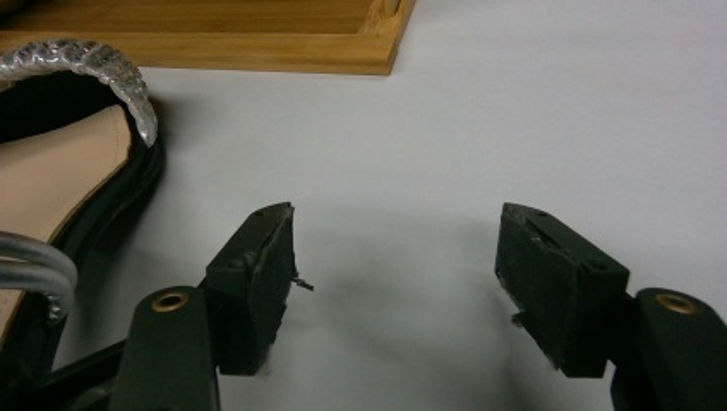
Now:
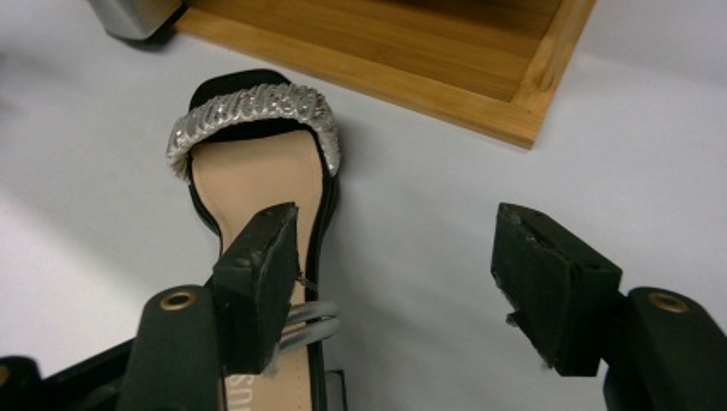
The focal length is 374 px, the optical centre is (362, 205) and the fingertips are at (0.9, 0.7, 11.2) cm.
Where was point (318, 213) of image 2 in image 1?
[105, 185]
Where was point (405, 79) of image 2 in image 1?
[242, 41]
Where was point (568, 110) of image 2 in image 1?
[424, 34]
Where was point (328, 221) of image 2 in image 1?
[149, 198]
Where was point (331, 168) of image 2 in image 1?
[146, 136]
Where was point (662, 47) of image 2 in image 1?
out of view
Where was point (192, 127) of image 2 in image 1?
out of view
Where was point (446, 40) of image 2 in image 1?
[287, 1]
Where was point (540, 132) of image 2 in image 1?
[397, 57]
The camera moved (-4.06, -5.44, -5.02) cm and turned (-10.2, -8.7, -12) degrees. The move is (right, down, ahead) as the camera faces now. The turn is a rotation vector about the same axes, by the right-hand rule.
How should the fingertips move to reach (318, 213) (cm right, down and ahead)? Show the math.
In image 1: (105, 185)
Lens distortion: small
Without the rotation = (105, 185) rotated by (10.2, 8.7, 12) degrees = (189, 77)
Shift in y = 77 - 213 = -136 px
Pixels from centre = 77 - 205 = -128 px
Depth = (focal length · move down - pixels from centre · move ahead) / shift = (374 · (-5.44) - (-128) · (-5.02)) / (-136) = (-2034.56 - 642.56) / (-136) = -2677.12 / (-136) = 19.7 cm
Right of the camera = (x - centre x) · depth / focal length = (318 - 362) · 19.7 / 374 = -2.3 cm
Down from the camera = (y - centre y) · depth / focal length = (213 - 205) · 19.7 / 374 = 0.4 cm
Offset = (right, down, depth) - fingertips = (-2.3, 0.4, 19.7) - (0.9, 0.7, 11.2) = (-3.2, -0.3, 8.5) cm
Between the fingers? no
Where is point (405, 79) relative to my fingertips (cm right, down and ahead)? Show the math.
In image 1: (242, 41)
Lens distortion: small
Without the rotation = (242, 41) rotated by (10.2, 8.7, 12) degrees = (339, -57)
Shift in y = -57 - 79 = -136 px
Pixels from centre = -57 - 205 = -262 px
Depth = (focal length · move down - pixels from centre · move ahead) / shift = (374 · (-5.44) - (-262) · (-5.02)) / (-136) = (-2034.56 - 1315.24) / (-136) = -3349.8 / (-136) = 24.6 cm
Right of the camera = (x - centre x) · depth / focal length = (405 - 362) · 24.6 / 374 = 2.8 cm
Down from the camera = (y - centre y) · depth / focal length = (79 - 205) · 24.6 / 374 = -8.3 cm
Offset = (right, down, depth) - fingertips = (2.8, -8.3, 24.6) - (0.9, 0.7, 11.2) = (1.9, -9.0, 13.4) cm
Between the fingers? no
